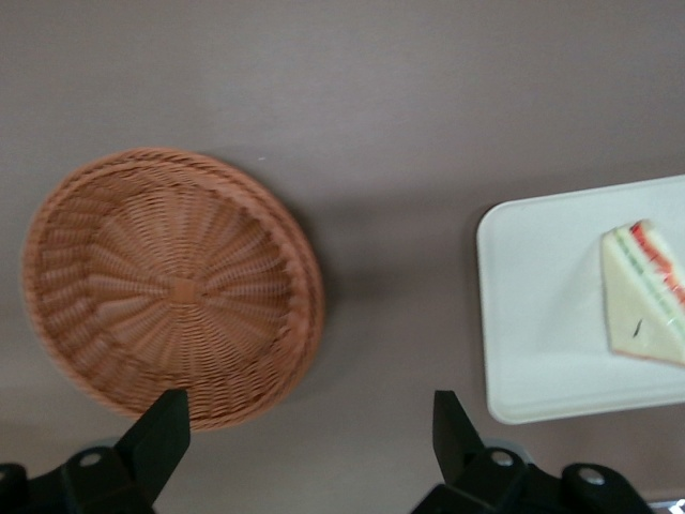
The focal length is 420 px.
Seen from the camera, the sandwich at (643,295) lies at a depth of 17.8 in.
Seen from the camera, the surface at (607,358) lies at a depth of 18.7 in.
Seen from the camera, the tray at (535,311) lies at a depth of 18.1 in.
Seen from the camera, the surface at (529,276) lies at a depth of 17.6 in.
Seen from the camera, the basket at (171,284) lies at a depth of 17.4 in.
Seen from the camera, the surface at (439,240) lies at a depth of 17.3 in.
